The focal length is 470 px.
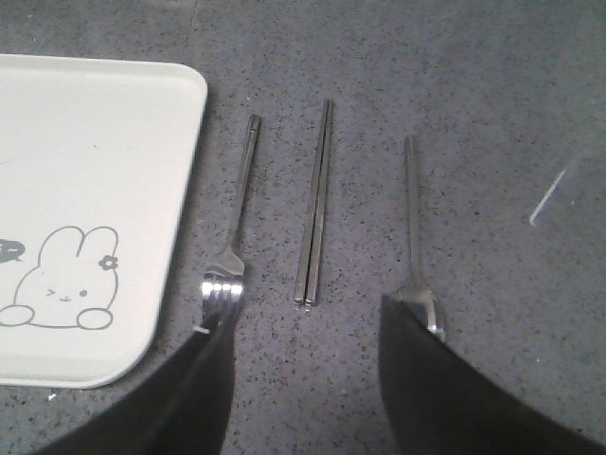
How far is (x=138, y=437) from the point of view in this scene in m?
0.065

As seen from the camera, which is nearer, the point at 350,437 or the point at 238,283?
the point at 350,437

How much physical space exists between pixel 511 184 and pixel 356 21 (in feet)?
0.747

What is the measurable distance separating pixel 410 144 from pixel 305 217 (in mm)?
109

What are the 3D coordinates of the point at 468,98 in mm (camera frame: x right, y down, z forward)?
(144, -102, 403)

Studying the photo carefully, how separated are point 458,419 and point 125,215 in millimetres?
290

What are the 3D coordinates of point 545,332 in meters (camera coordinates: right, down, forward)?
(0.148, 0.070, 0.284)

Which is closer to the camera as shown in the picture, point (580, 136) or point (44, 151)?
point (44, 151)

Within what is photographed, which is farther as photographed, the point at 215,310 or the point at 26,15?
the point at 26,15

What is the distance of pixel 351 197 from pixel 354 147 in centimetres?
5.0

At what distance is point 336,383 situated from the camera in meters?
0.262

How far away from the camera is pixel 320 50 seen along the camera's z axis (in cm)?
43.4

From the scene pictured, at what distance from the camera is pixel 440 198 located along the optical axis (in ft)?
1.114

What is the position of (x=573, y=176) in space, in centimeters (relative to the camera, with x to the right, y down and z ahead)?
(20.6, -3.0, 35.5)

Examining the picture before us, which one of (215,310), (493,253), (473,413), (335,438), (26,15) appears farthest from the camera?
(26,15)

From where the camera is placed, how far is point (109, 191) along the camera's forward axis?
13.04 inches

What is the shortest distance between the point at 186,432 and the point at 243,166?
0.279 meters

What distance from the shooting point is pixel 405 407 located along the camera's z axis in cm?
9.3

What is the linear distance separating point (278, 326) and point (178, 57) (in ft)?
0.887

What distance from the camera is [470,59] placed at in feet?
1.423

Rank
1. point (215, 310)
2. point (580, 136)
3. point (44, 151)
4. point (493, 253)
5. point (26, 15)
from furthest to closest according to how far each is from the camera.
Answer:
point (26, 15) → point (580, 136) → point (44, 151) → point (493, 253) → point (215, 310)

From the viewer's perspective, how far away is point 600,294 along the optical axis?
30.0cm

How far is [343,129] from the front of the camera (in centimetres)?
37.7
